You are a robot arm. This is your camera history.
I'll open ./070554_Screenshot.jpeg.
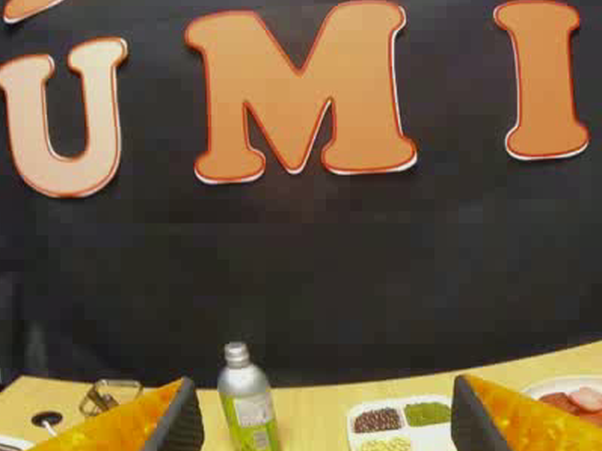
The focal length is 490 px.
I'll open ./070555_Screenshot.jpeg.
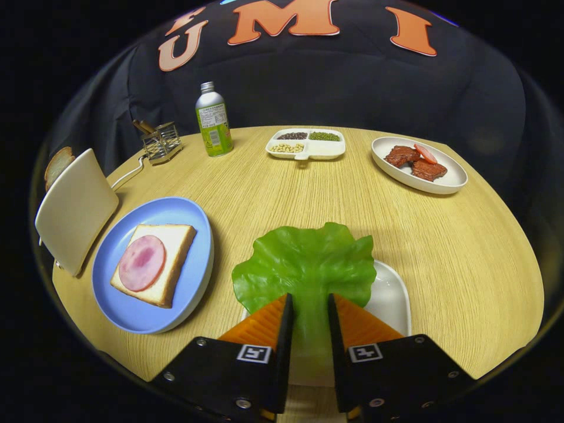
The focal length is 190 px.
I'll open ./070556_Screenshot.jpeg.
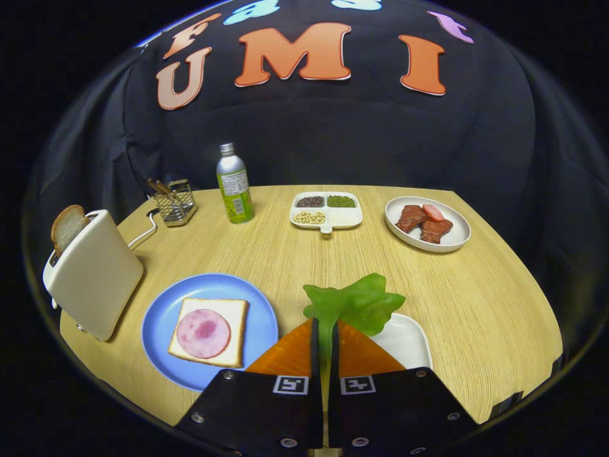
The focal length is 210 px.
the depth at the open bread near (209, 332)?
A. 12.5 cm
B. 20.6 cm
B. 20.6 cm
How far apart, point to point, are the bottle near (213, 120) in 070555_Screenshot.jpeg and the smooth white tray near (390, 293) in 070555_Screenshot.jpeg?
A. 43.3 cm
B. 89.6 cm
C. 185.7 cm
A. 43.3 cm
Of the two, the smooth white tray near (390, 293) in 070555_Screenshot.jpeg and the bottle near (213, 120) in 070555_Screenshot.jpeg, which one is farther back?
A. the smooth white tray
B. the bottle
B. the bottle
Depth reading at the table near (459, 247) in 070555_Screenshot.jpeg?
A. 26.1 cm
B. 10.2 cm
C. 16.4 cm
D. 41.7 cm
C. 16.4 cm
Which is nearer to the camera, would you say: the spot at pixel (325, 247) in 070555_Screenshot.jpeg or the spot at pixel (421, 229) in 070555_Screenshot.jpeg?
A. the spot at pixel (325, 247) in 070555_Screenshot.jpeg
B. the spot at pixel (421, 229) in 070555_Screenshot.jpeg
A. the spot at pixel (325, 247) in 070555_Screenshot.jpeg
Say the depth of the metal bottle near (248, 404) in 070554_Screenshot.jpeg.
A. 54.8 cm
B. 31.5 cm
A. 54.8 cm
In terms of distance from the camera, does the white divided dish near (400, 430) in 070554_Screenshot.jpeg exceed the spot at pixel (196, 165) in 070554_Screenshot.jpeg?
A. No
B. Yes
A. No
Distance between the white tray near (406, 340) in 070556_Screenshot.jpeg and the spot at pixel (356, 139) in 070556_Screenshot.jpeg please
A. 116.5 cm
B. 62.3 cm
B. 62.3 cm
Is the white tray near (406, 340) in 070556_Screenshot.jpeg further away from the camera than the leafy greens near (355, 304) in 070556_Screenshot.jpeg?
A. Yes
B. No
A. Yes
